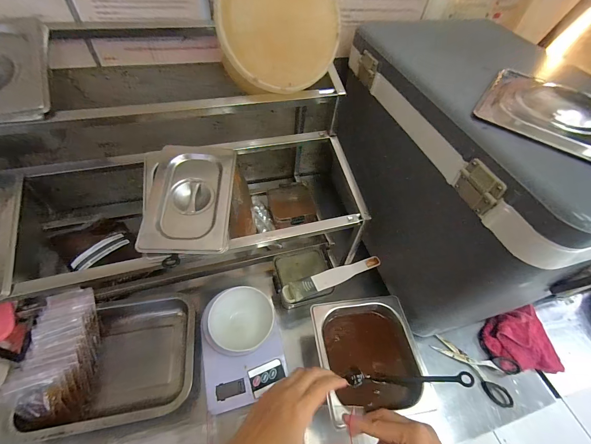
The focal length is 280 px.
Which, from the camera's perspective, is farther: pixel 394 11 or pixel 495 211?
pixel 394 11

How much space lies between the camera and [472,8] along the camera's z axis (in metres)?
0.571

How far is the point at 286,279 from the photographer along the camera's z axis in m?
0.612

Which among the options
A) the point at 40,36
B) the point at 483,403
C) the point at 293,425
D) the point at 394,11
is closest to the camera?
the point at 293,425

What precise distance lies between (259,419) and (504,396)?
1.543 feet

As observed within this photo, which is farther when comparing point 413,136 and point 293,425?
point 413,136

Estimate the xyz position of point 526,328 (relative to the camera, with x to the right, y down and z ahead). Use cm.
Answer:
(45.6, 20.9, 54.4)

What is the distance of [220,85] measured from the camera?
21.93 inches

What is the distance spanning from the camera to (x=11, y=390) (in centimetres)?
41.3

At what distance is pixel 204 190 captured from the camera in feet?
1.360

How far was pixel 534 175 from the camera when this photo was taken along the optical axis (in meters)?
0.279

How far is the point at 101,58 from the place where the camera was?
463mm

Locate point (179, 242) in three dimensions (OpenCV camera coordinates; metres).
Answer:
(-0.155, 0.028, 0.370)

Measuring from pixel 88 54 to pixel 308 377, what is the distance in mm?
590

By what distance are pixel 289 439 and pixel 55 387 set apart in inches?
14.20

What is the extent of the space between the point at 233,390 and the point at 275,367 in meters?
0.076

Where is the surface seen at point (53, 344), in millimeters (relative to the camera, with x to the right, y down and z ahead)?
(-386, 195, 442)

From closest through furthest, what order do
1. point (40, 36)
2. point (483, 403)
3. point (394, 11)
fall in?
point (40, 36), point (483, 403), point (394, 11)

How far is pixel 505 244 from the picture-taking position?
0.305m

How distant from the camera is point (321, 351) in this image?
1.416 ft

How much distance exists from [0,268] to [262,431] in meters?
0.356

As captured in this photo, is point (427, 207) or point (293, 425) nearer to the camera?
point (293, 425)

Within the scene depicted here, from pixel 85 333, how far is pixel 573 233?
668 millimetres
